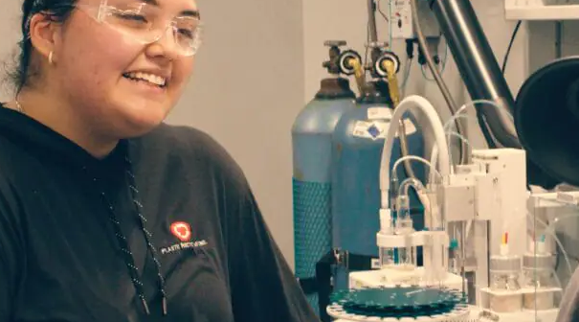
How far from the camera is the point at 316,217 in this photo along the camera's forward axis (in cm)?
310

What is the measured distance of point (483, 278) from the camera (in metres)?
2.02

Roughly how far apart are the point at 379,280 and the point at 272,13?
5.84 ft

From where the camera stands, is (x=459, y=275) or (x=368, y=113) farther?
(x=368, y=113)

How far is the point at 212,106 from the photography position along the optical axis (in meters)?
3.57

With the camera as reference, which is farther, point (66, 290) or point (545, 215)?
point (545, 215)

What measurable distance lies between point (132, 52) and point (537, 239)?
83cm

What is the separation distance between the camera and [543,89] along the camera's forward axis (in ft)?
4.57

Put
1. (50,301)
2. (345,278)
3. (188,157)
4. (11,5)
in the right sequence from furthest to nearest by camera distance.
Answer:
(11,5) > (345,278) > (188,157) > (50,301)

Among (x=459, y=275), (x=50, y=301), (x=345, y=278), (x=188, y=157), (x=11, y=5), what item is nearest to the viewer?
(x=50, y=301)

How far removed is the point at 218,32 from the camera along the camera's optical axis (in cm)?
356

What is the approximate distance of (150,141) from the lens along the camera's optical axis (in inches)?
67.0

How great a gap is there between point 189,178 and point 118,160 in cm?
13

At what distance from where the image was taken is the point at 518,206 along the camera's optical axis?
1.98 metres

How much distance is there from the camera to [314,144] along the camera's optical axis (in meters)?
3.15

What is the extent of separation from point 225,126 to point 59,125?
2.02 meters

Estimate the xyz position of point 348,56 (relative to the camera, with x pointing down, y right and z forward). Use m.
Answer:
(-0.30, 0.17, 3.14)

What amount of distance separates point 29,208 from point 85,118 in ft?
0.54

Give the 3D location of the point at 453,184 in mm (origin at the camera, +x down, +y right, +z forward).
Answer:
(43, 300, 1977)

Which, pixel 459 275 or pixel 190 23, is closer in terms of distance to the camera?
pixel 190 23

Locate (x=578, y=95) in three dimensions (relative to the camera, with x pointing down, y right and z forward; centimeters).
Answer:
(-8, 37, 138)

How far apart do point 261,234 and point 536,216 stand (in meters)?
0.51

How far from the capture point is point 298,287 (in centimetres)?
179
